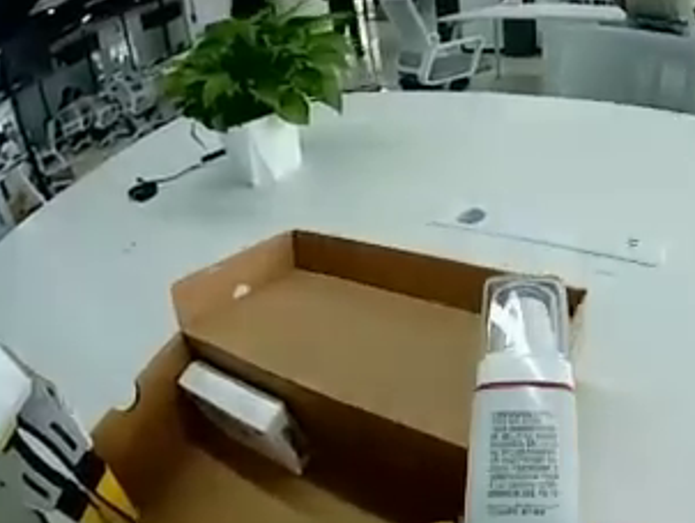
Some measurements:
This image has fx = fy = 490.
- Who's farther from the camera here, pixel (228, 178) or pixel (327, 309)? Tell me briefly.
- Pixel (228, 178) is more distant.
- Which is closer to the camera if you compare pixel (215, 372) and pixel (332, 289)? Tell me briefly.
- I'd say pixel (215, 372).
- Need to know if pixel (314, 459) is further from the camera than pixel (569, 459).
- Yes.
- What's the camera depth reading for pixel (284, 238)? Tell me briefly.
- Pixel (284, 238) sits about 50.7 centimeters away.
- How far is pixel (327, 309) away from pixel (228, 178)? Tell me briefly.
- I'd say 68.7 centimeters.
